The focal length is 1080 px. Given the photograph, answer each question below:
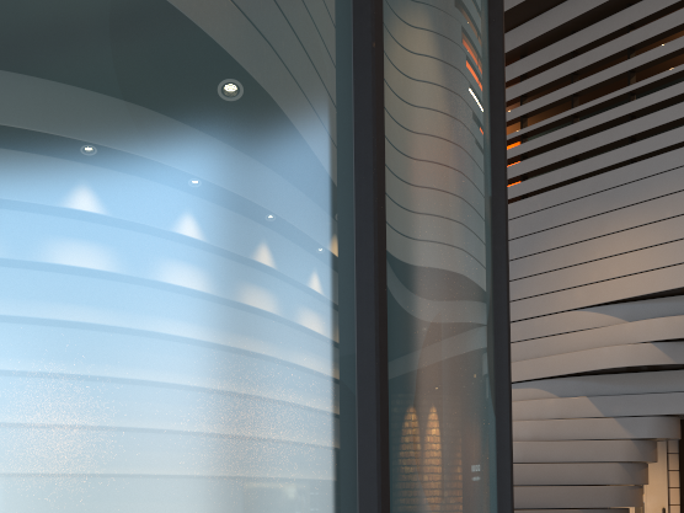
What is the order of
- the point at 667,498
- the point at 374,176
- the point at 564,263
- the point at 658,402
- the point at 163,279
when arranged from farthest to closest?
the point at 667,498
the point at 564,263
the point at 658,402
the point at 374,176
the point at 163,279

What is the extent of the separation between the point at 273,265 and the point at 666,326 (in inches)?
299

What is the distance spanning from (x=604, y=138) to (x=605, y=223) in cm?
68

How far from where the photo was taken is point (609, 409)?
8587 mm

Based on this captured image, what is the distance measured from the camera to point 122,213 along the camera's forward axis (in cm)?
93

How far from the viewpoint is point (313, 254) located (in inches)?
43.8

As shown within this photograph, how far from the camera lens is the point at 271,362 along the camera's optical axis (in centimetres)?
103

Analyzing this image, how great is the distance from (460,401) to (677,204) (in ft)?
23.8

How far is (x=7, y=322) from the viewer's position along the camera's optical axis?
0.84m

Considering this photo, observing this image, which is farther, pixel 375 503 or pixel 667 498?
pixel 667 498

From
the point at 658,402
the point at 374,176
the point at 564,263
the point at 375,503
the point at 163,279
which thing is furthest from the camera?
the point at 564,263

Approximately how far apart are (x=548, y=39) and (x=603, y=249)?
78.9 inches

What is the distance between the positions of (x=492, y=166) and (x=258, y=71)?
78 cm

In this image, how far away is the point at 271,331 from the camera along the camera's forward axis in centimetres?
104

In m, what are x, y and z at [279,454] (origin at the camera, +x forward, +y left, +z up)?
(1.02, 0.06, -0.19)

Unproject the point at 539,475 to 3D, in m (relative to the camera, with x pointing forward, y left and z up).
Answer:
(8.32, -1.54, -1.69)

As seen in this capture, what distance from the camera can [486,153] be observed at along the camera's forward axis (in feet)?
5.65

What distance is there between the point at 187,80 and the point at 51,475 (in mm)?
380

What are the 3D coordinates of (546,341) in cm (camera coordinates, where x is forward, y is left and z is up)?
(913, -172, -71)

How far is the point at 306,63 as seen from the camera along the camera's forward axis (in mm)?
1151

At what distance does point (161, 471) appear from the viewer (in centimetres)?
91

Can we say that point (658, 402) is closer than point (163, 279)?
No

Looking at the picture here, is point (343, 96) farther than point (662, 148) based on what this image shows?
No
